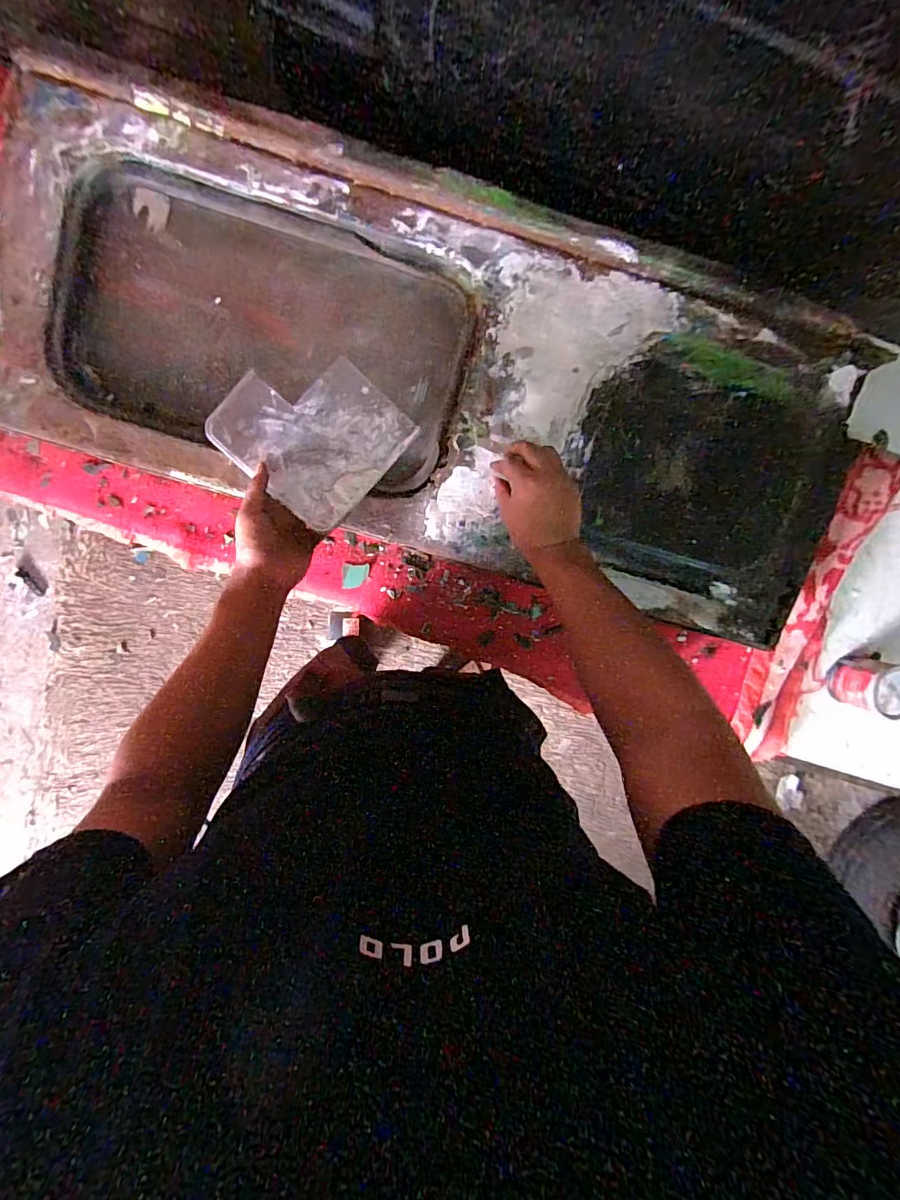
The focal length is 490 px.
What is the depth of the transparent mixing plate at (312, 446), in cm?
51.2
